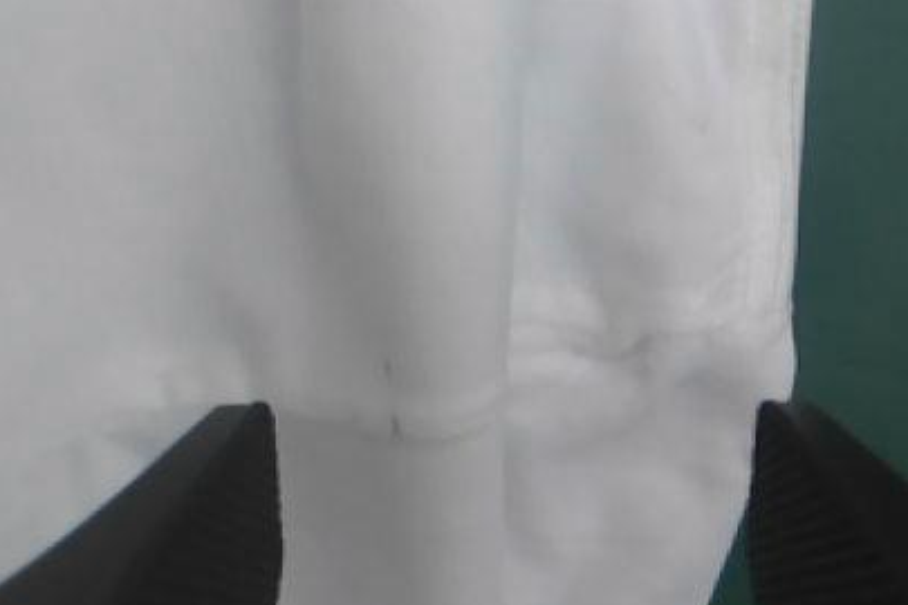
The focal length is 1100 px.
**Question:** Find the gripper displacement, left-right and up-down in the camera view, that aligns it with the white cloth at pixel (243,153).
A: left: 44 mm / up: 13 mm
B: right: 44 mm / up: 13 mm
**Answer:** A: left: 44 mm / up: 13 mm

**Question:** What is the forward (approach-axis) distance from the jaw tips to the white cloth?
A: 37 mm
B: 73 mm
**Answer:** B: 73 mm

